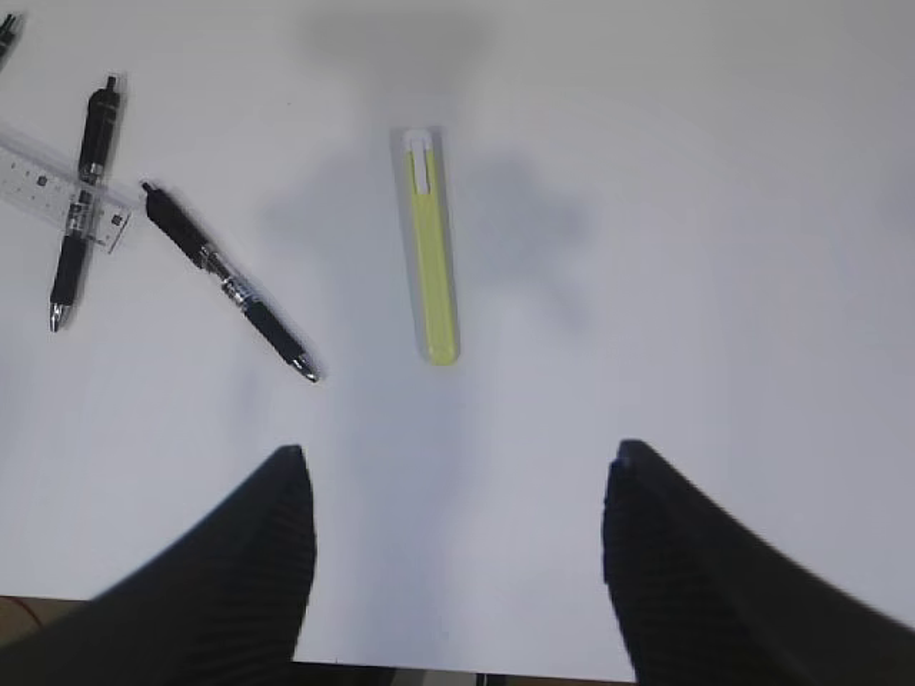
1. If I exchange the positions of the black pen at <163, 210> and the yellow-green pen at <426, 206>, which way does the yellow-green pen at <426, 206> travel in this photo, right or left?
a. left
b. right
a
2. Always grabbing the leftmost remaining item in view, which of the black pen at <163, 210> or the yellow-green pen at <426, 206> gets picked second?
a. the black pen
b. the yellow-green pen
b
